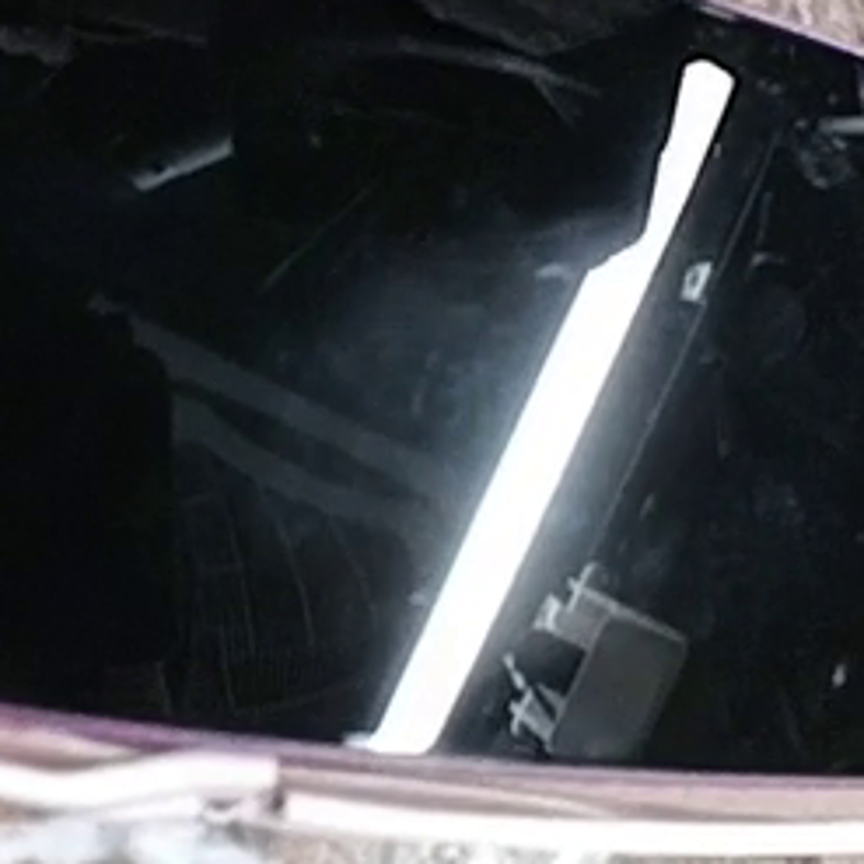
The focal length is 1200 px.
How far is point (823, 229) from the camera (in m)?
0.116
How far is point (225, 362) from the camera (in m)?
0.097
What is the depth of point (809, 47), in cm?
12.0
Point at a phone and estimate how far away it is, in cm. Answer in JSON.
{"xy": [166, 379], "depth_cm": 9.5}
